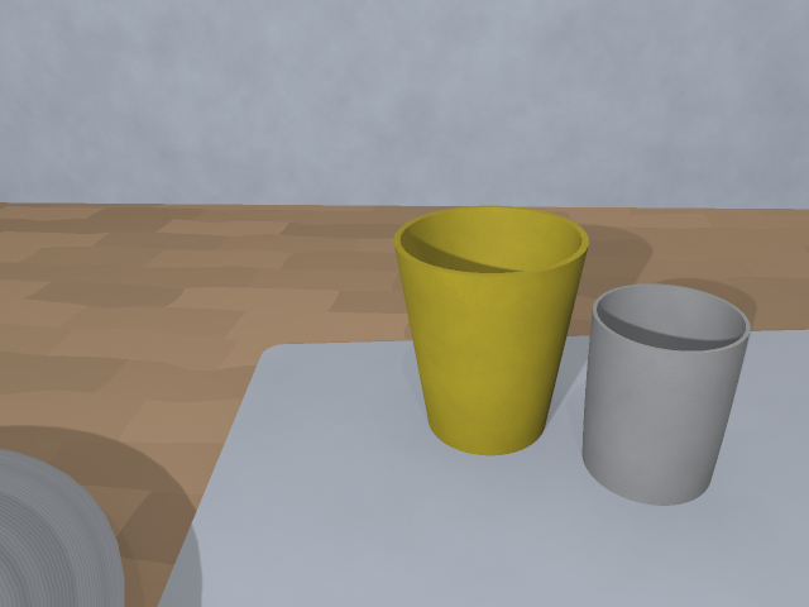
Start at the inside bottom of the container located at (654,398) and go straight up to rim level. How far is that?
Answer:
about 2.9 inches
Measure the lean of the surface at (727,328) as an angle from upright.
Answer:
about 0°
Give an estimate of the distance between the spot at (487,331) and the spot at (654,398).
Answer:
about 2.7 inches
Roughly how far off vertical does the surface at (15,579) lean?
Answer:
about 73°
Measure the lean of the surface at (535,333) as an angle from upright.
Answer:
about 7°
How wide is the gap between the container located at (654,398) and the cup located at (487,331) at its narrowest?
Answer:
about 0.3 inches
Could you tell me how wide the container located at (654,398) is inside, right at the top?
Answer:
about 2.2 inches
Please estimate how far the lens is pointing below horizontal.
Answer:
about 27°
